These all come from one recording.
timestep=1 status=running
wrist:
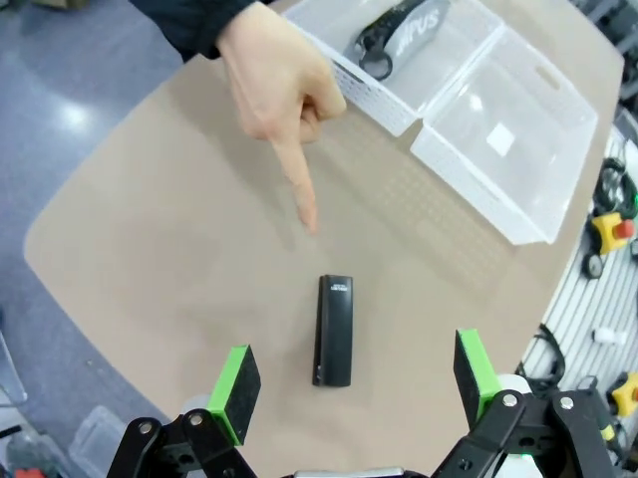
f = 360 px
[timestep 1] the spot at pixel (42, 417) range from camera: 106.9 cm
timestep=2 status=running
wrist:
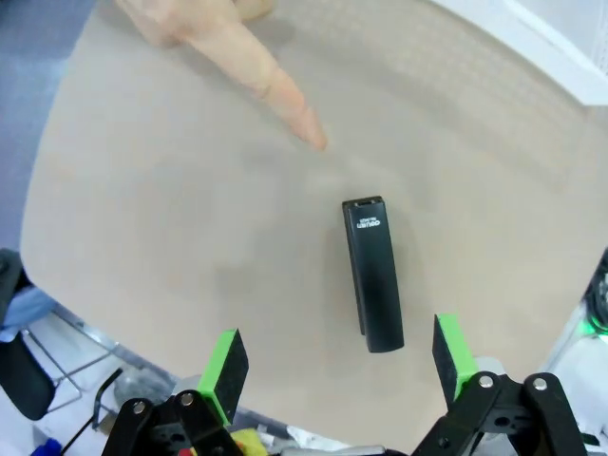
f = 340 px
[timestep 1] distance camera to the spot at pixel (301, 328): 38.3 cm
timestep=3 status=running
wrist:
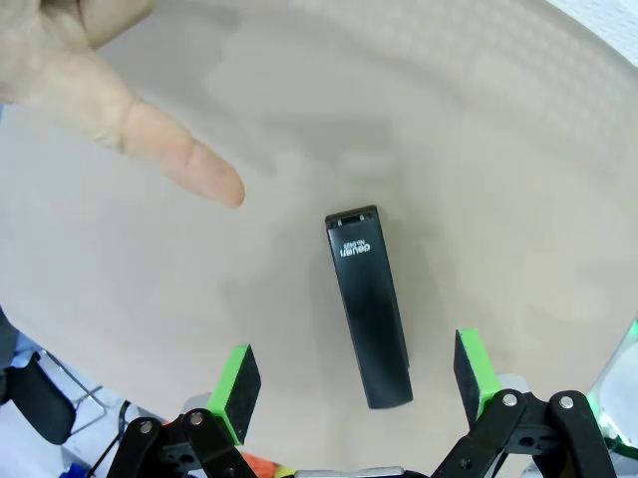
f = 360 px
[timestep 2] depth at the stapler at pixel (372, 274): 24.1 cm
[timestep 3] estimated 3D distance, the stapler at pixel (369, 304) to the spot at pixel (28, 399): 163.7 cm
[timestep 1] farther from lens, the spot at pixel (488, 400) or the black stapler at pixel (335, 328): the black stapler at pixel (335, 328)
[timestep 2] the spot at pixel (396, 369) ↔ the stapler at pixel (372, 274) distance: 12.6 cm
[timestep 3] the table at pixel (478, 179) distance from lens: 21.2 cm
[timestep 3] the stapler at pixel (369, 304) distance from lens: 19.2 cm
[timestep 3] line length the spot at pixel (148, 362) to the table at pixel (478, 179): 29.2 cm
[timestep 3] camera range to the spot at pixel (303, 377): 26.2 cm
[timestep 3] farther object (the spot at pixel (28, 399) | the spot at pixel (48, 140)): the spot at pixel (28, 399)
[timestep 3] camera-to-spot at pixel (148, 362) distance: 27.5 cm
